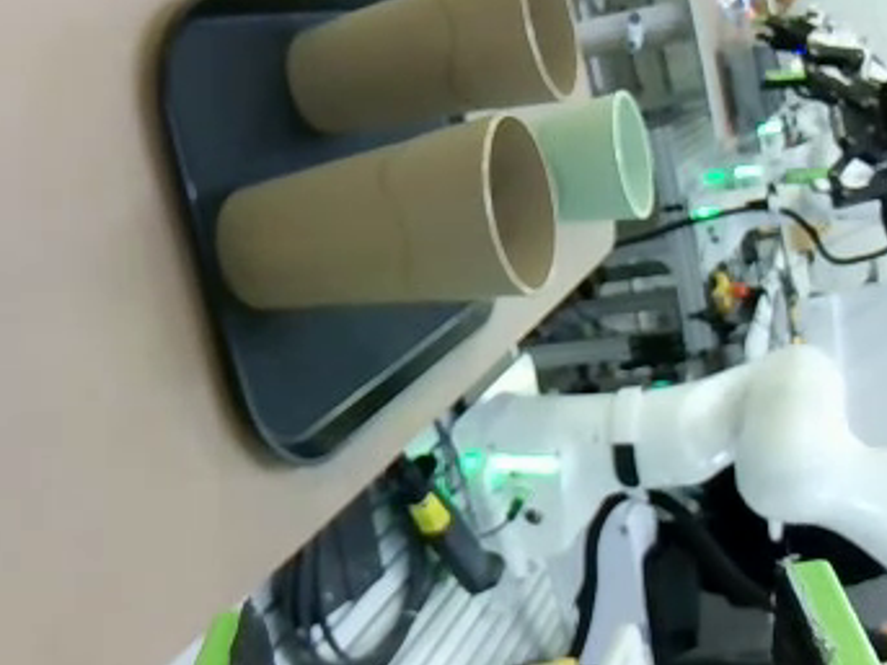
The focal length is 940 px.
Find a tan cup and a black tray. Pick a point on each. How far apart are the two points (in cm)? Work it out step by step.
Tan cup: pixel (479, 40), depth ≈ 48.2 cm
Black tray: pixel (311, 371), depth ≈ 53.3 cm
Offset in the image plane ≈ 20.3 cm
Depth offset = 53.3 - 48.2 = 5.1 cm
Total distance = √(offset in the image plane² + depth offset²) = √(20.3² + 5.1²) = 20.9 cm
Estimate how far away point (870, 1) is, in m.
4.432
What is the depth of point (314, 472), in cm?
52.0
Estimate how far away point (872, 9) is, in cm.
443.5
